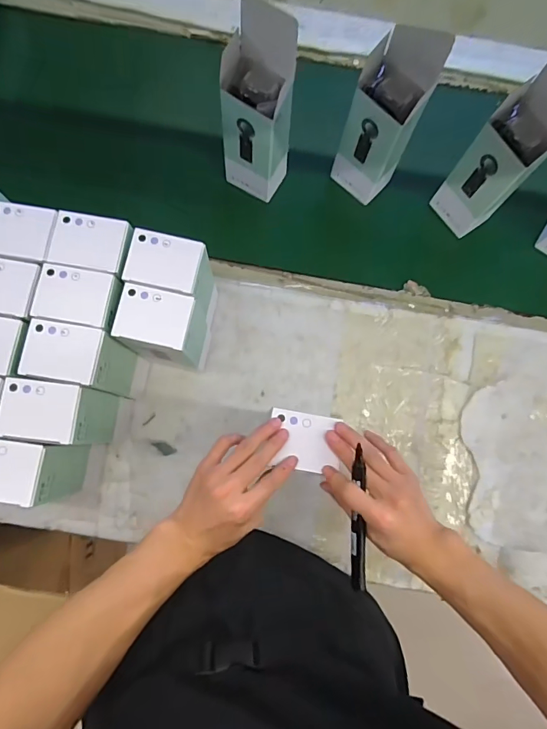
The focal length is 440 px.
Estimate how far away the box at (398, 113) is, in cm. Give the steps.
Opposite edges: (422, 28), (347, 192)
Real size: about 25.2 cm
Size in pixels = sqrt((422 - 347)^2 + (192 - 28)^2) = 180 px
Distance from the camera = focal length * real size / size in pixels = 440 * 25.2 / 180 = 61.6 cm
